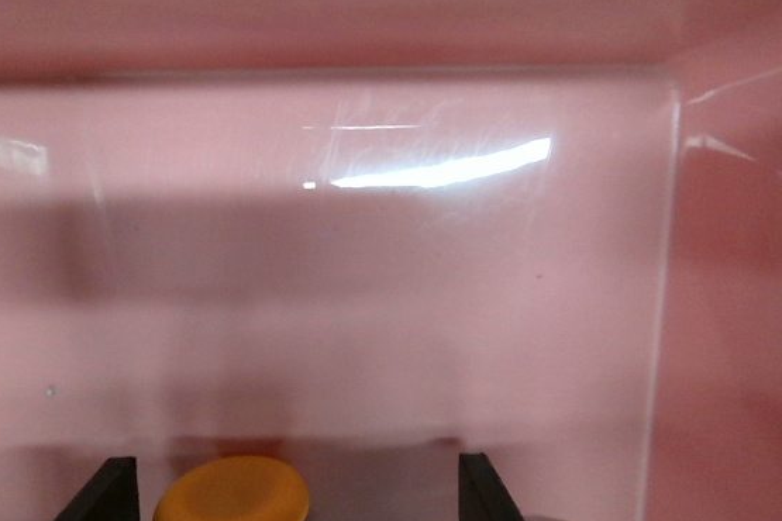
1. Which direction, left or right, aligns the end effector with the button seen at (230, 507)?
left
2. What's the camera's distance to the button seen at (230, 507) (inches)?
5.4
